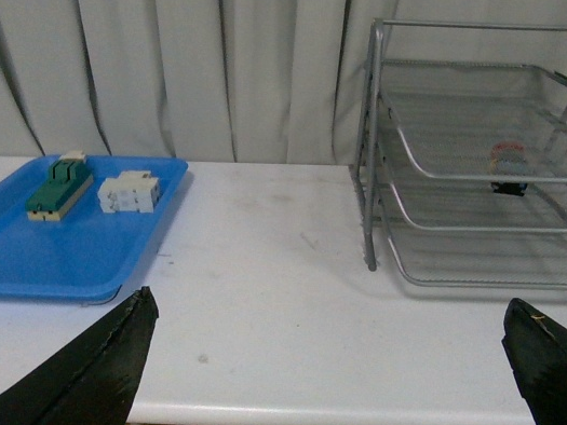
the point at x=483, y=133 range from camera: 70.3 centimetres.
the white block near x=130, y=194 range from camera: 60.5 centimetres.
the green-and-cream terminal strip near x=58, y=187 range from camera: 62.6 centimetres.
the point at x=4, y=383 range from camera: 38.0 centimetres.
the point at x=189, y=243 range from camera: 55.9 centimetres.
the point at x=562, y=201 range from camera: 62.8 centimetres.
